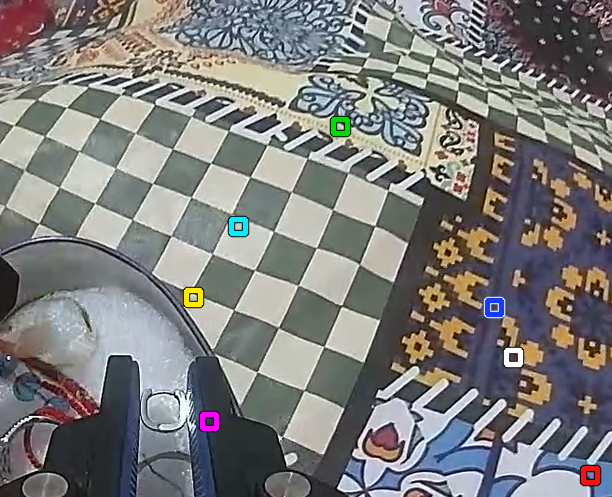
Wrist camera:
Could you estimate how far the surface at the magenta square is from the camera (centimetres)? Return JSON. {"answer_cm": 9.6}
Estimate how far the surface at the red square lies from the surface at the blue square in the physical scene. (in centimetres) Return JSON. {"answer_cm": 6.5}
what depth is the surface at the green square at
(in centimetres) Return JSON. {"answer_cm": 20.9}
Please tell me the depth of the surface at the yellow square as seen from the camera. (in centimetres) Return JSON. {"answer_cm": 17.5}
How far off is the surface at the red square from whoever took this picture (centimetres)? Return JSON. {"answer_cm": 15.1}
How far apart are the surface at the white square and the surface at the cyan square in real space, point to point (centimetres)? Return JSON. {"answer_cm": 10.1}
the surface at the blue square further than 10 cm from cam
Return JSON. {"answer": true}
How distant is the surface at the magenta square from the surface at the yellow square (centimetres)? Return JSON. {"answer_cm": 8.2}
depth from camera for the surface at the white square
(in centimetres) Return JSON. {"answer_cm": 17.8}
